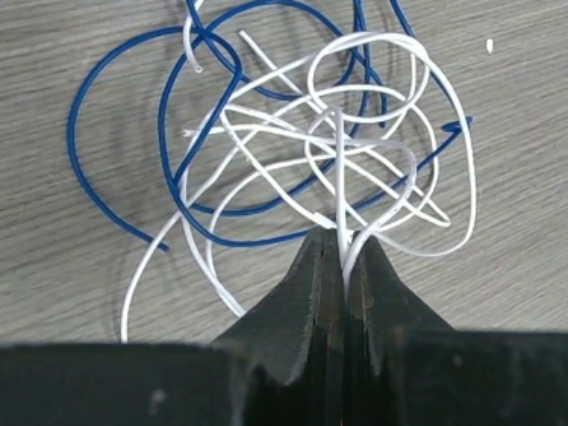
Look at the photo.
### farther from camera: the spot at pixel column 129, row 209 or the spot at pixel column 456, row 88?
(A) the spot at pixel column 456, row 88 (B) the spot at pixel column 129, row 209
(A) the spot at pixel column 456, row 88

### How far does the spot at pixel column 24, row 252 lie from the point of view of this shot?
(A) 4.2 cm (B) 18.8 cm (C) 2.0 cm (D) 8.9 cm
(B) 18.8 cm

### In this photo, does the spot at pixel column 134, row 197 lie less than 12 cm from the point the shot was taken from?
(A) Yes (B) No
(B) No

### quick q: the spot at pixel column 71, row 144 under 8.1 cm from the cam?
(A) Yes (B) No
(B) No

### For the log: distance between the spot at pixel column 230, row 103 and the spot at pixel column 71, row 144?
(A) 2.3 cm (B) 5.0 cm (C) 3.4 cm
(B) 5.0 cm

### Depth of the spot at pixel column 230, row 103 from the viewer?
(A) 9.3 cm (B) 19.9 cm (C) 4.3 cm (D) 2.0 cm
(B) 19.9 cm

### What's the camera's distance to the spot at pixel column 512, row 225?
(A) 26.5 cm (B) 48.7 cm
(A) 26.5 cm

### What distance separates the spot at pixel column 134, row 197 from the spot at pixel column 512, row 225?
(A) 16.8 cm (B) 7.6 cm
(A) 16.8 cm

